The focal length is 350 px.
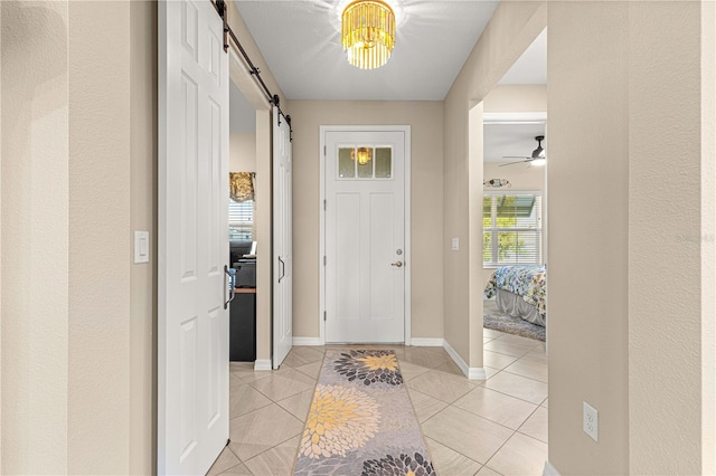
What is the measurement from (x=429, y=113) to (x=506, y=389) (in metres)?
2.76

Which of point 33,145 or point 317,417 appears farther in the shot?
point 317,417

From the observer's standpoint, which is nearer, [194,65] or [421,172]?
[194,65]

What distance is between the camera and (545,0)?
66.4 inches

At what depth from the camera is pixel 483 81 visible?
101 inches

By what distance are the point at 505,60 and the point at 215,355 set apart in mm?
2469

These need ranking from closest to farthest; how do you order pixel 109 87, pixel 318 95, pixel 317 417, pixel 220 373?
pixel 109 87, pixel 220 373, pixel 317 417, pixel 318 95

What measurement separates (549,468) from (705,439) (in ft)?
3.62

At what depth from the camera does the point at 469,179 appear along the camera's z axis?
2.93 m

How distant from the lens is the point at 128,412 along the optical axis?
104 centimetres

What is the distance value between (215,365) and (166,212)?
0.88 metres

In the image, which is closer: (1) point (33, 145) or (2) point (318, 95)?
(1) point (33, 145)

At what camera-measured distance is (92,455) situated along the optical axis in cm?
89

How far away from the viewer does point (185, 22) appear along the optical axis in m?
1.46

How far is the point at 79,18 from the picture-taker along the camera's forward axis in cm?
85

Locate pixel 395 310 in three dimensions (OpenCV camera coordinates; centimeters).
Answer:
(41, 79, 377)

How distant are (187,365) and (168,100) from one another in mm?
1097

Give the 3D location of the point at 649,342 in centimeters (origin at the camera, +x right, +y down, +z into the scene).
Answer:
(72, 26, 85)

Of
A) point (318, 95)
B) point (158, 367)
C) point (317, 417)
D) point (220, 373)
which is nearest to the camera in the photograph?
point (158, 367)

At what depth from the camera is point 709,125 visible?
2.41 ft

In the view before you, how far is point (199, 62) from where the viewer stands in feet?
5.20

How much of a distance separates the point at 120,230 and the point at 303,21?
2.04 meters

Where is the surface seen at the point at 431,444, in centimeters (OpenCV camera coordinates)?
(41, 115, 193)
